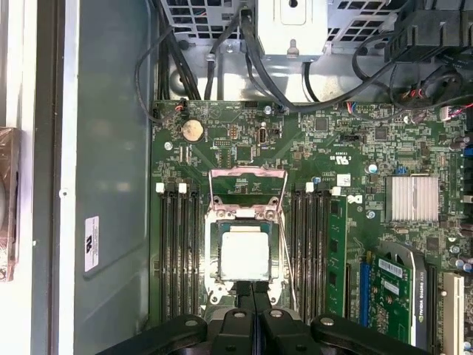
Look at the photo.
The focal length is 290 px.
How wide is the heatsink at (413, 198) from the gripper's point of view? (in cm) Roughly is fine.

Looks like 5 cm.

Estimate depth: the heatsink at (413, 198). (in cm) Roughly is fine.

27 cm or so.

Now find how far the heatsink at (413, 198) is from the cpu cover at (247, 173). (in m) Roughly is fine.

About 0.16 m apart.

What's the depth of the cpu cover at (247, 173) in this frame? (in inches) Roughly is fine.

About 11 in.

